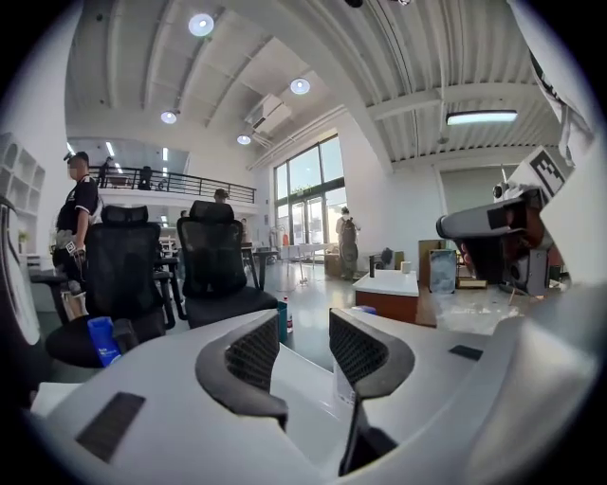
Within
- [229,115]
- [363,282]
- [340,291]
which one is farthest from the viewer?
[229,115]

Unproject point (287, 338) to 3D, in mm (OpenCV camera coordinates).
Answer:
(-131, 846, 1086)

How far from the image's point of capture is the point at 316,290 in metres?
2.413

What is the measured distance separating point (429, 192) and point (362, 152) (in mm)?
2145

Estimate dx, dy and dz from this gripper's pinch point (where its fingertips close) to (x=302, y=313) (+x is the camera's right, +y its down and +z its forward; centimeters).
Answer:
(-2.1, 80.8, 147.4)

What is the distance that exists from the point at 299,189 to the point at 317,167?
1159mm

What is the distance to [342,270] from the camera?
11.064ft

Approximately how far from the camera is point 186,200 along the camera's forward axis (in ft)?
14.221

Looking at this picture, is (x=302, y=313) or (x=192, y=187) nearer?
(x=302, y=313)

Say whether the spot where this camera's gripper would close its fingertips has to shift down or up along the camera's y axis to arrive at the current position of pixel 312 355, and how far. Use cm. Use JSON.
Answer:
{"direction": "down", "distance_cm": 77.8}

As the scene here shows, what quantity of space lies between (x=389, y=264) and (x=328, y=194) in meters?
2.976

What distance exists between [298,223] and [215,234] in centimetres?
477.9

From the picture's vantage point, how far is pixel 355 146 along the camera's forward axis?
3.784m

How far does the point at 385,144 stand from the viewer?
8.008ft

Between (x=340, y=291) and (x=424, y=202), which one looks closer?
(x=340, y=291)

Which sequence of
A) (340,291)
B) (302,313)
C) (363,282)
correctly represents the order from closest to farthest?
(363,282) < (302,313) < (340,291)

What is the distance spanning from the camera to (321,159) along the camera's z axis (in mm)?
4944

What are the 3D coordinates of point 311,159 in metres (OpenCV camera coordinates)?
(0.335, -3.235, 5.271)

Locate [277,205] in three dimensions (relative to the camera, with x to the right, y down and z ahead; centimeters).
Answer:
(-120.0, -165.4, 651.8)

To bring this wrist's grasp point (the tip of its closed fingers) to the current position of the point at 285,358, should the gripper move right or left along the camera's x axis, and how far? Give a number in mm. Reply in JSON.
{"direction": "left", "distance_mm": 59}

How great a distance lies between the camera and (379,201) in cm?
346.4

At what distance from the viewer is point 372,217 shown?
142.16 inches

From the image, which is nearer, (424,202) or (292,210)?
(424,202)

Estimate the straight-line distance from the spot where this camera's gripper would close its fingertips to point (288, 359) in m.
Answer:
0.354

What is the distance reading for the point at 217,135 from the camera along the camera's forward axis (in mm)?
5092

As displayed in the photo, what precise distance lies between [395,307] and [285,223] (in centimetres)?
570.4

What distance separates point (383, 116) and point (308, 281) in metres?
3.241
